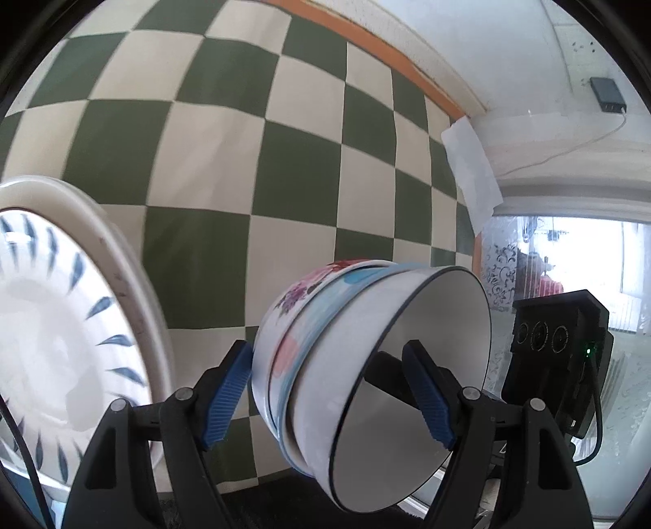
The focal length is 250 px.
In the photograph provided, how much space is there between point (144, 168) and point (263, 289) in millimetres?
125

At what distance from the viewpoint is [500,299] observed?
47.3 centimetres

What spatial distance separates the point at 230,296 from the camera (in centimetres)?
16.6

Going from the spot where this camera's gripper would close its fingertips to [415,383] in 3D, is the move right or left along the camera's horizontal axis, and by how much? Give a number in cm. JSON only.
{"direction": "right", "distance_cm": 3.7}

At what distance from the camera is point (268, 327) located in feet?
0.358

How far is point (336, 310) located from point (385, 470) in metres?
0.100

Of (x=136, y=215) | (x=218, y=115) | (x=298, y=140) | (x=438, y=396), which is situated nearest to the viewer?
(x=438, y=396)

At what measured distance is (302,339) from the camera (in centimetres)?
8.7

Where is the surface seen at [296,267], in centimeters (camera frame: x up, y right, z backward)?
(0.6, -2.4, -19.4)

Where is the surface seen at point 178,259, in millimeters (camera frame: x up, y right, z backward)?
(10, -97, -142)

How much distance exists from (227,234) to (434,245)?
25.8 cm

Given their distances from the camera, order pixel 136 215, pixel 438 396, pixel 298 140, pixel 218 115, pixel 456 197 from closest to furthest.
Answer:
pixel 438 396, pixel 136 215, pixel 218 115, pixel 298 140, pixel 456 197

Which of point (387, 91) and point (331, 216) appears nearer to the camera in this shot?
point (331, 216)

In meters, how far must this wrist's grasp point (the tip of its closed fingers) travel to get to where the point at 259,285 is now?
0.073

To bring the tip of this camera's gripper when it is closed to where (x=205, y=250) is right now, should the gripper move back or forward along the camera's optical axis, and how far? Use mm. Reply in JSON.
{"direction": "forward", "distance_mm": 22}

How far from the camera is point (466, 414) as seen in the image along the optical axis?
6.2 centimetres

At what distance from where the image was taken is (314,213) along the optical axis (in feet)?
0.656

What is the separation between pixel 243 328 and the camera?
17.3cm

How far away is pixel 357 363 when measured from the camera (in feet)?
0.222

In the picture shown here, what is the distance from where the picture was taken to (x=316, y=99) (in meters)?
0.188

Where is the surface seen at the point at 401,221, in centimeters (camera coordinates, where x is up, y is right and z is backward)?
(5.9, 8.3, -26.4)

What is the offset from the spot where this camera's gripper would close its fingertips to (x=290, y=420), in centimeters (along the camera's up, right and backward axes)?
(-1.8, -1.3, 5.1)

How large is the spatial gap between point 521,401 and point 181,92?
31.2 centimetres

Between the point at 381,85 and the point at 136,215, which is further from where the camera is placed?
the point at 381,85

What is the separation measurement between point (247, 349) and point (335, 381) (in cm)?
5.5

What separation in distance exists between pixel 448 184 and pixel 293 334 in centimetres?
34.5

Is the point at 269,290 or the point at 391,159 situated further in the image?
the point at 391,159
